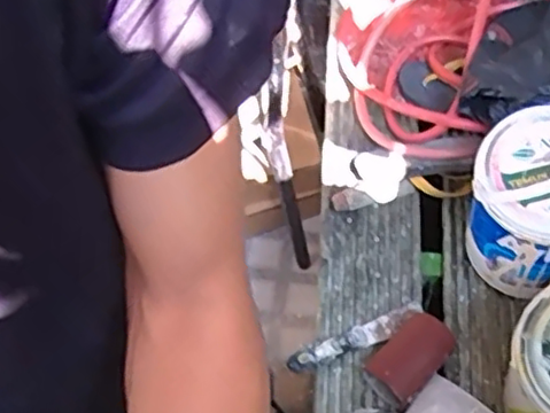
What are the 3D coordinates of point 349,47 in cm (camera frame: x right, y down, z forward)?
(11.8, -24.8, 113.3)

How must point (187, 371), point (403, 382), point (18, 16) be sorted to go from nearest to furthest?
point (18, 16)
point (187, 371)
point (403, 382)

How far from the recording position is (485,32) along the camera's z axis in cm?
104.9

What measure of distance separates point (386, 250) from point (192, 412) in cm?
68.8

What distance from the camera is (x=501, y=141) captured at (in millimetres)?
838

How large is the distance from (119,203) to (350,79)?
0.812 metres

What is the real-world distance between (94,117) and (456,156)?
76.8cm

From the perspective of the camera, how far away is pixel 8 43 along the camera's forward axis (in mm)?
239

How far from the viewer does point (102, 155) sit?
30.1cm

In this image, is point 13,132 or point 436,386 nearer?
point 13,132

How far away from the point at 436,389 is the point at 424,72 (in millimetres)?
504

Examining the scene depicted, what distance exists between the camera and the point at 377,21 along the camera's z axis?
1132 millimetres

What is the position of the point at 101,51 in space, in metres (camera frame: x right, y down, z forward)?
(-0.060, -0.054, 0.263)

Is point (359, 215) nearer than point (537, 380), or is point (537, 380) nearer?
point (537, 380)

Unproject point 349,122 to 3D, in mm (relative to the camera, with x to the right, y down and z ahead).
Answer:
(114, -128, 1094)

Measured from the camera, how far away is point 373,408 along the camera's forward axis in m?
0.891

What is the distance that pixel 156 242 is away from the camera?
336 millimetres

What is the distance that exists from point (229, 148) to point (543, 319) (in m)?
0.533

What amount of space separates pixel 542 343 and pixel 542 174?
202 millimetres

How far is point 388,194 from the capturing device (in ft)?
3.314

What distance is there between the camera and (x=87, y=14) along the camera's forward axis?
24.0 centimetres

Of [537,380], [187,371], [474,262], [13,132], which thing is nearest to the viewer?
[13,132]

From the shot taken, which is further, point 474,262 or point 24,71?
point 474,262
